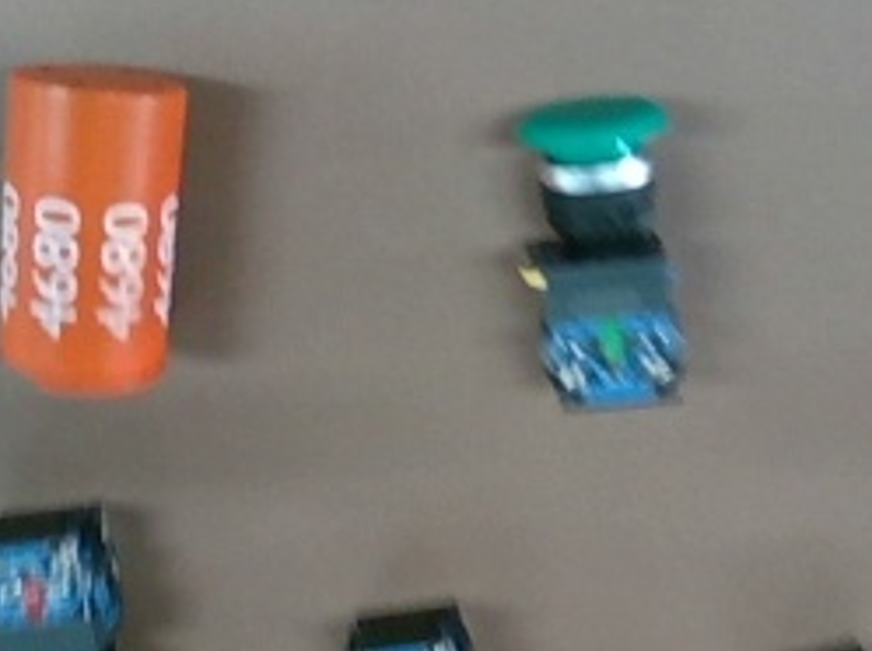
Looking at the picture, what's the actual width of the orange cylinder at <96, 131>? About 4.4 cm.
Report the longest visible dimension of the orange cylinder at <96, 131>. About 8.5 cm.
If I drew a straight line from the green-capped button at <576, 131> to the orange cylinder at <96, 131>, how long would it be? About 12.2 cm.
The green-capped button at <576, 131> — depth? About 34.5 cm.
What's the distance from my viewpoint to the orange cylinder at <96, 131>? About 34.4 cm.
